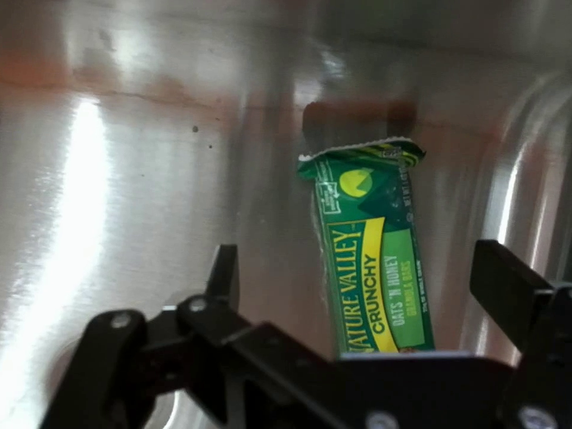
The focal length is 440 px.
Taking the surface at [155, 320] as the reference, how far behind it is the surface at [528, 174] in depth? 8.5 centimetres
